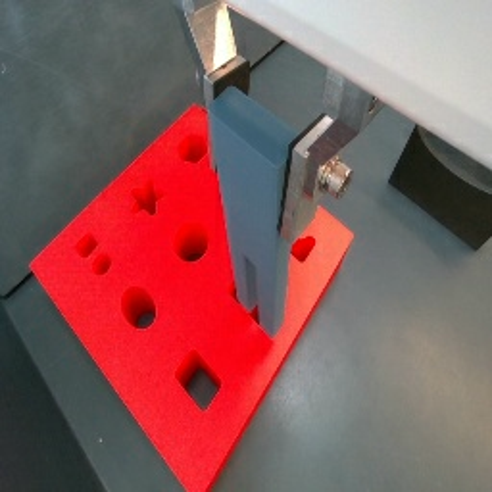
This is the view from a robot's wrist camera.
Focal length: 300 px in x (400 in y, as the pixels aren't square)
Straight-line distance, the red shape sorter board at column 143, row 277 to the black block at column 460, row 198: 348 mm.
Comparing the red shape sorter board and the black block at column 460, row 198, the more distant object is the black block.
